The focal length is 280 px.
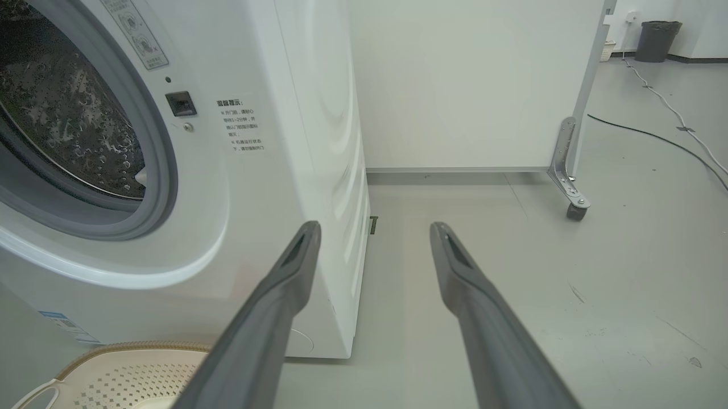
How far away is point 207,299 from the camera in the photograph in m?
0.388

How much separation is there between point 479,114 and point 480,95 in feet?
0.172

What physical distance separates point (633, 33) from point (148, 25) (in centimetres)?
327.3

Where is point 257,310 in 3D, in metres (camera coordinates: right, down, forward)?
(-0.025, 0.026, 0.067)

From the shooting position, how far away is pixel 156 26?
20.6cm

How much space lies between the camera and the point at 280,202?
10.86 inches

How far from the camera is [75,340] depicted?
573mm

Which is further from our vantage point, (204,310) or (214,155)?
(204,310)

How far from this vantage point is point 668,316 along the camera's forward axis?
490mm

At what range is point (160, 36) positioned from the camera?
0.209m

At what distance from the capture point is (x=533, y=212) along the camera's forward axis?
781 millimetres

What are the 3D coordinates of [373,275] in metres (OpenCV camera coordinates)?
(0.027, 0.169, 0.649)

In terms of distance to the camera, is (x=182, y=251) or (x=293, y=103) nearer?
(x=293, y=103)

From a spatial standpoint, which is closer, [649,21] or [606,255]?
[606,255]

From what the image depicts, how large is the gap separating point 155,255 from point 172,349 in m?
0.145

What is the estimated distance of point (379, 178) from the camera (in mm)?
1006

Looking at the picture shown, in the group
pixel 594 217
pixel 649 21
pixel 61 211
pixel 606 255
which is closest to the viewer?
pixel 61 211

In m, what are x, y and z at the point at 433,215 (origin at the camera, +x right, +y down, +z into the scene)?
(0.206, 0.037, 0.809)

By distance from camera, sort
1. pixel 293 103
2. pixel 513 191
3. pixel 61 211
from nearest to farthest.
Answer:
pixel 293 103 < pixel 61 211 < pixel 513 191

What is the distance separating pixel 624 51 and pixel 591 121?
1.752m

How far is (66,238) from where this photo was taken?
37.2 cm

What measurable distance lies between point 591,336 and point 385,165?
64.7 centimetres

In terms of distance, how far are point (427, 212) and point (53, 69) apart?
2.832ft
